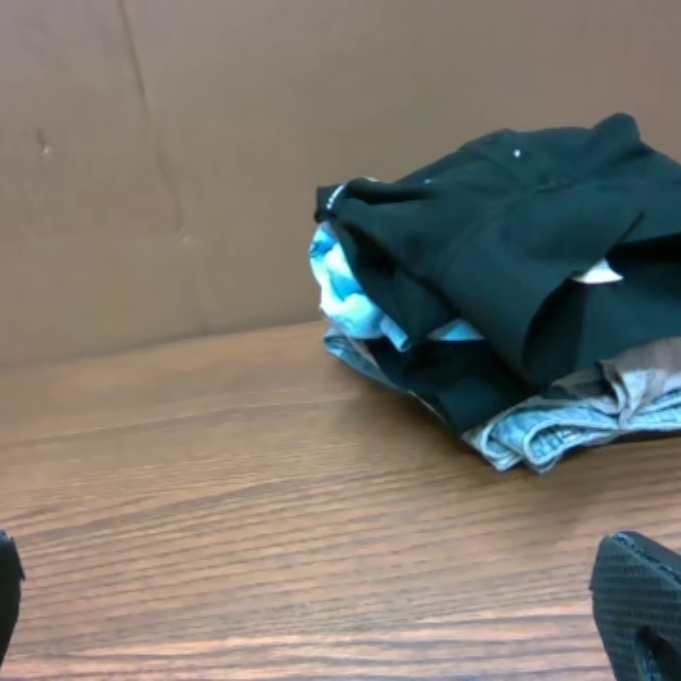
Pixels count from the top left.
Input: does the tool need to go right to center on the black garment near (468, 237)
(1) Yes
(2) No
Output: (1) Yes
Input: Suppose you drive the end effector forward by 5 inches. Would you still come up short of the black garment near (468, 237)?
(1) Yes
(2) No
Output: (1) Yes
